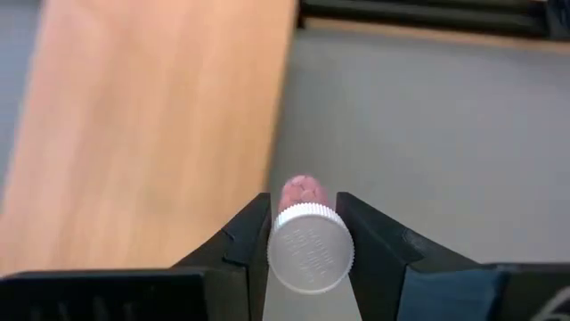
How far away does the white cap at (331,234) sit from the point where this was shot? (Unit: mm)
85 millimeters

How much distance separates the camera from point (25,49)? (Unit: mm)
281 millimeters

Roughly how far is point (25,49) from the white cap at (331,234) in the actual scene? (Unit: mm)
353 millimeters

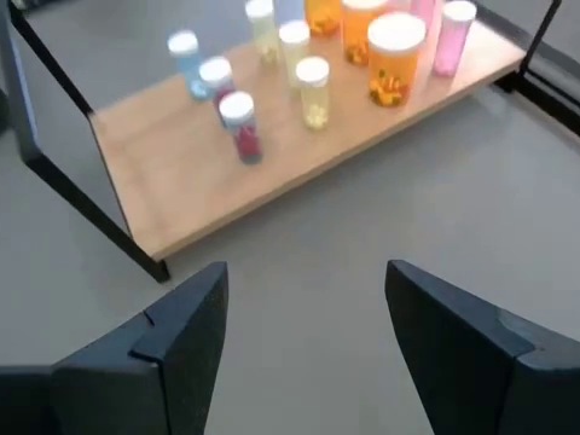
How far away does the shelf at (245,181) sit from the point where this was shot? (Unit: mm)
365 millimeters

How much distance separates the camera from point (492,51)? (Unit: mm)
414 millimeters

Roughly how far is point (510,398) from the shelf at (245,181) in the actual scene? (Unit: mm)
317 millimeters

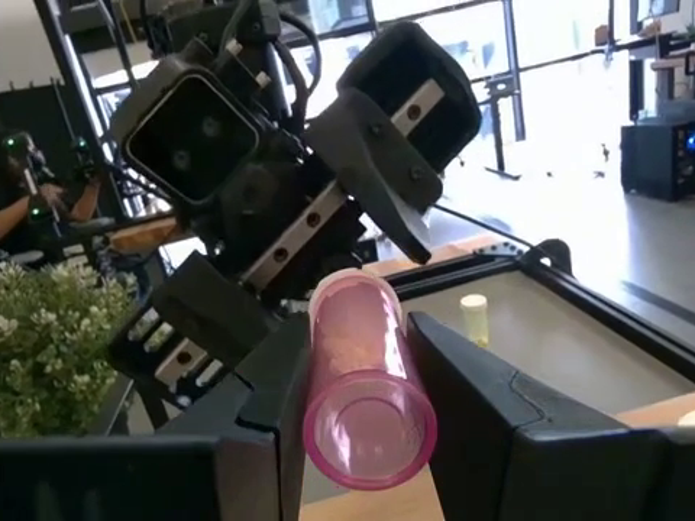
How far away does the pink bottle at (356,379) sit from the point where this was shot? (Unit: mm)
77 millimeters

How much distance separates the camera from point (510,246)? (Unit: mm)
738 millimeters

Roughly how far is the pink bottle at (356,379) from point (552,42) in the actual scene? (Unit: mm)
4814 millimeters

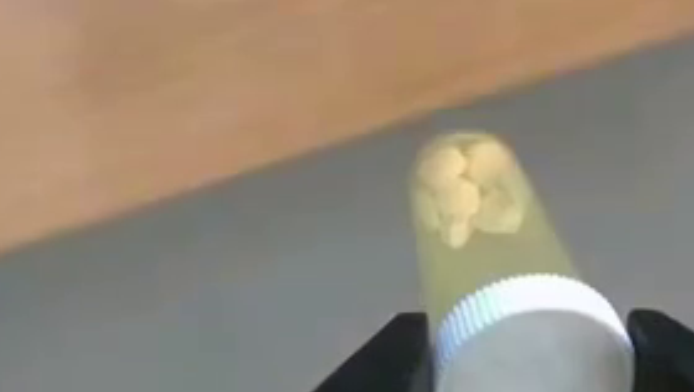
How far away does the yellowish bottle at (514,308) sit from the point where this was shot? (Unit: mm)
89 millimeters

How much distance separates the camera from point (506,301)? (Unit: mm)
90 millimeters

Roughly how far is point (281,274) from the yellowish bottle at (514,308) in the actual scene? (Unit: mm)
144 millimeters

